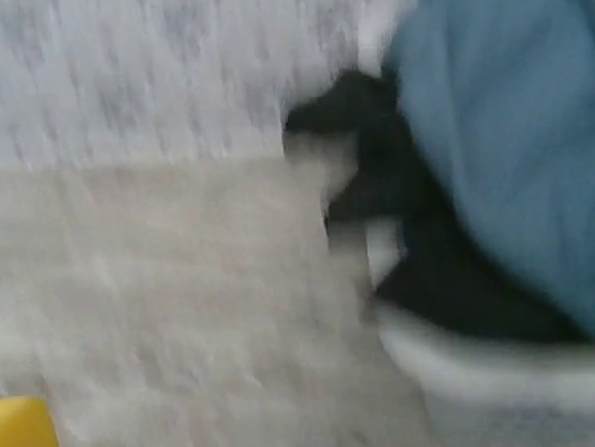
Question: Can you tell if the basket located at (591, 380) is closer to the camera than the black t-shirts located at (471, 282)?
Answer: Yep

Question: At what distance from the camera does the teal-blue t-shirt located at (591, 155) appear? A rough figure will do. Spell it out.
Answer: Two hundred forty-two millimetres

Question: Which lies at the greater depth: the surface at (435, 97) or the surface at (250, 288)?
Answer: The surface at (250, 288)

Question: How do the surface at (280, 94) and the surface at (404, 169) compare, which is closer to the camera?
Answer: The surface at (404, 169)

